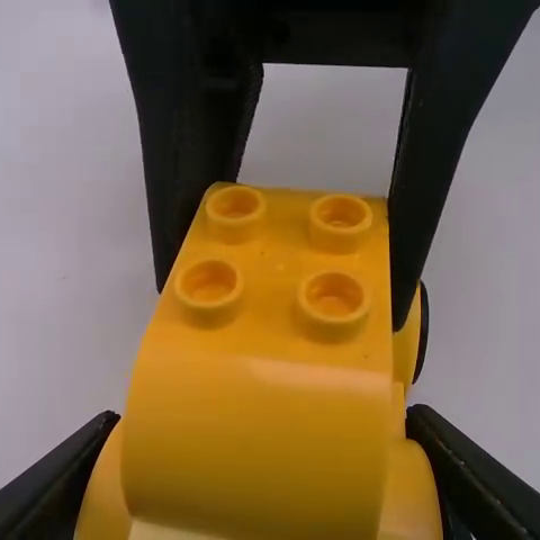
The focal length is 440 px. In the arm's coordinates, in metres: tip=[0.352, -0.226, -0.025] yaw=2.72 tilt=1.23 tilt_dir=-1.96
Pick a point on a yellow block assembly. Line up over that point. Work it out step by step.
Yellow block assembly: at (254, 444)
Spot straight below the gripper: (266, 433)
Gap right in the image ≈ 0.002 m
Gap up in the image ≈ -0.019 m
Image right, in the arm's axes = (cos(yaw), sin(yaw)) = (cos(2.72), sin(2.72)) = (-0.912, 0.409)
Image up, in the arm's axes = (-sin(yaw), cos(yaw)) = (-0.409, -0.912)
Move = gap right · image right + gap up · image up = 0.002 · (-0.912, 0.409) + (-0.019) · (-0.409, -0.912) = (0.006, 0.018) m
Goal = tip + move = (0.352, -0.226) + (0.006, 0.018) = (0.358, -0.208) m
Distance to move = √(0.006² + 0.018²) = 0.019 m
Lined up before moving (within 0.02 m)? 0.019 < 0.02, so yes
